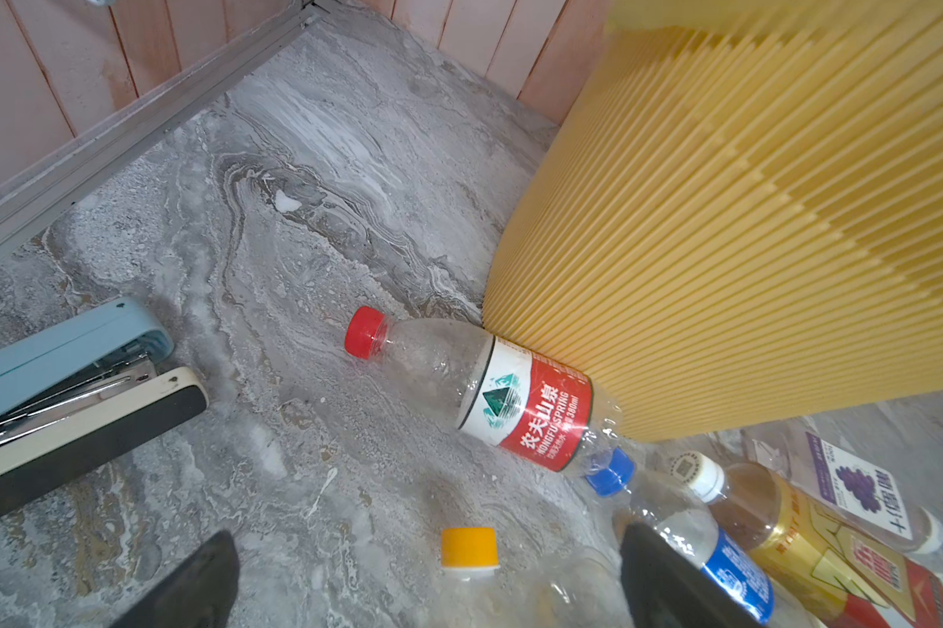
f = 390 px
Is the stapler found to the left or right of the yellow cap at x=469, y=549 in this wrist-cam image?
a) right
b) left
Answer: b
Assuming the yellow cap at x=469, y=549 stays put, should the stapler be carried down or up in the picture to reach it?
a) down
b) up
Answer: a
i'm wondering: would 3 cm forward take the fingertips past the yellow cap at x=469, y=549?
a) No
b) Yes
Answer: a
